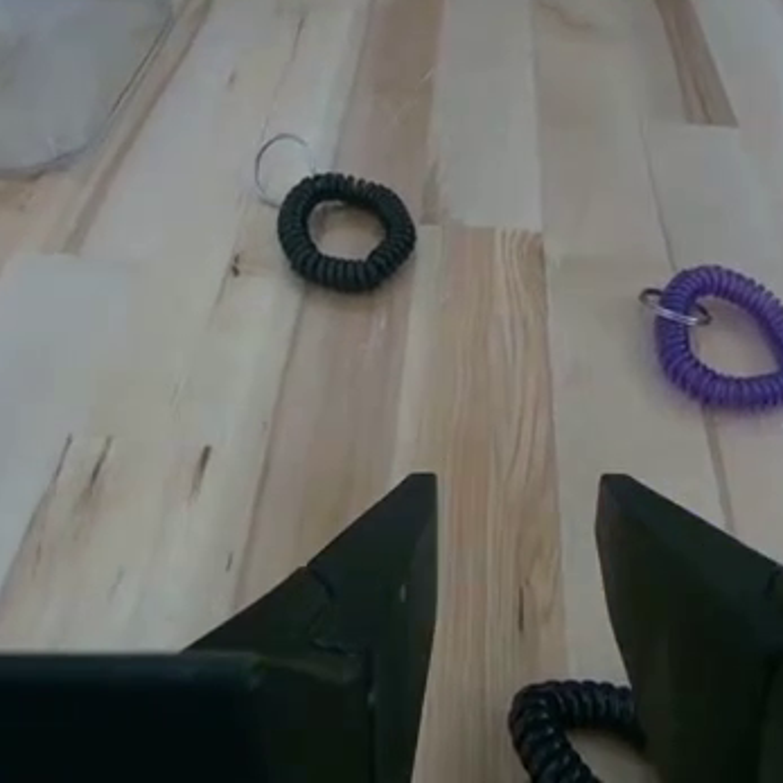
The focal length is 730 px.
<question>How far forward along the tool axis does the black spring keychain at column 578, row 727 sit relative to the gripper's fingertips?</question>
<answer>approx. 2.2 cm</answer>
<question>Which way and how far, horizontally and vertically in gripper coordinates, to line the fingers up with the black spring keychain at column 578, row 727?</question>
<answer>right: 1.5 cm, then down: 6.4 cm</answer>
